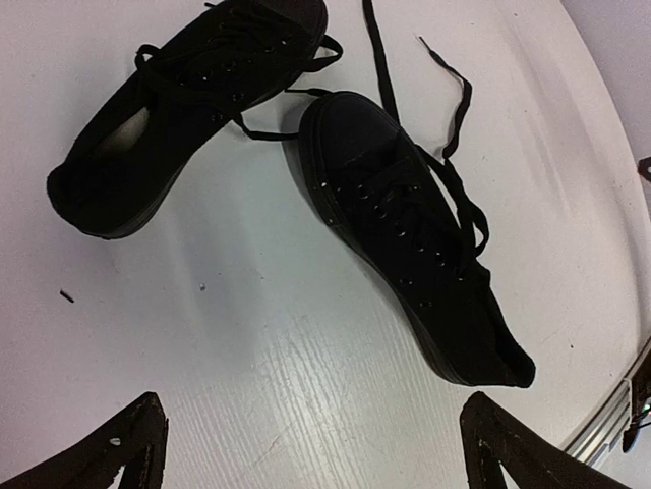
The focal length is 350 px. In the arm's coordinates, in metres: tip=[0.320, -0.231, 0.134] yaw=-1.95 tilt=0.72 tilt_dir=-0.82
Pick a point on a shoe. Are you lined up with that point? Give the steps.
Shoe: at (245, 50)
Going straight down, the gripper lands at: (246, 352)
Gap right in the image ≈ -0.019 m
Gap up in the image ≈ 0.191 m
Image right, in the arm's axes = (cos(yaw), sin(yaw)) = (cos(-1.95), sin(-1.95)) = (-0.370, -0.929)
Image up, in the arm's axes = (-sin(yaw), cos(yaw)) = (0.929, -0.370)
Move = gap right · image right + gap up · image up = -0.019 · (-0.370, -0.929) + 0.191 · (0.929, -0.370) = (0.184, -0.053) m
New position = tip + move = (0.320, -0.231) + (0.184, -0.053) = (0.504, -0.284) m
Distance to move = √(0.184² + (-0.053)²) = 0.191 m
Lined up (within 0.02 m)? 0.191 ≥ 0.02, so no
